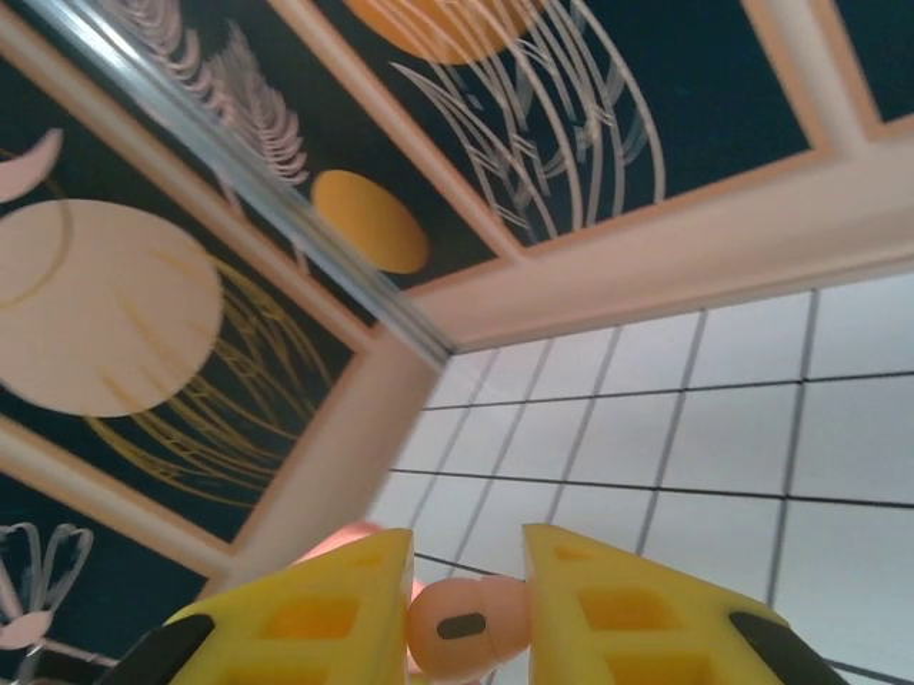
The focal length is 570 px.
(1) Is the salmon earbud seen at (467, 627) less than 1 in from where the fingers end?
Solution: yes
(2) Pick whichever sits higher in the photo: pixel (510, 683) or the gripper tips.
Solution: the gripper tips
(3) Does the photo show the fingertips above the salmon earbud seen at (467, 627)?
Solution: yes
